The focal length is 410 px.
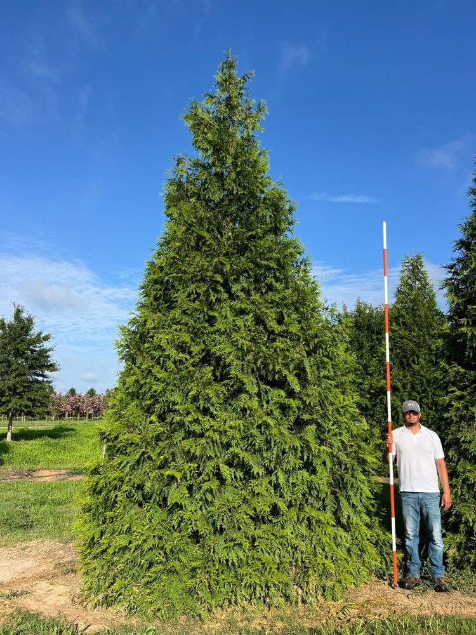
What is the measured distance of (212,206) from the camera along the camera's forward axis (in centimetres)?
567

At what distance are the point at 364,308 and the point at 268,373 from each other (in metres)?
15.0

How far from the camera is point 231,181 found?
557 cm

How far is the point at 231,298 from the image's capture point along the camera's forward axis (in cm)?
529

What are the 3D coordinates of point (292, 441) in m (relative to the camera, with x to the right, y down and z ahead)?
(0.63, 1.44, 4.80)

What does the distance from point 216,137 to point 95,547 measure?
5464 millimetres

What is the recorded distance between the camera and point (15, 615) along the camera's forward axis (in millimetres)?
4637

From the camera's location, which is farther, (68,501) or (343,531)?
(68,501)

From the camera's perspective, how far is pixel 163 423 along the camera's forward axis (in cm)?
492

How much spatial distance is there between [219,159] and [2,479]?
45.2 ft

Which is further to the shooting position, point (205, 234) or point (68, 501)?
point (68, 501)

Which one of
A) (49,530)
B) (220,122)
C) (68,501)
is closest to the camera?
(220,122)

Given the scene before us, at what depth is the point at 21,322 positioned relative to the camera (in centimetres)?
2722

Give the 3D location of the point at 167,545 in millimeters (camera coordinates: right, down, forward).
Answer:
(-781, 2518, 4559)

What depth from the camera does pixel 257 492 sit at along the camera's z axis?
4738mm

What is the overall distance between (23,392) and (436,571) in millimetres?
26132

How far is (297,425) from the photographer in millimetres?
5137

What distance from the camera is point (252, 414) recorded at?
15.8 ft

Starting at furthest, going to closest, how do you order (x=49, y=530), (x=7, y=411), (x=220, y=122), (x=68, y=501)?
(x=7, y=411) > (x=68, y=501) > (x=49, y=530) > (x=220, y=122)

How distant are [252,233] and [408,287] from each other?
12.6m

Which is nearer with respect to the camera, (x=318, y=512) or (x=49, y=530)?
(x=318, y=512)

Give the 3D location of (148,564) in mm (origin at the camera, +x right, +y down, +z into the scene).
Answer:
(-1029, 2852, 4766)

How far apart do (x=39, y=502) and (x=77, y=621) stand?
6582mm
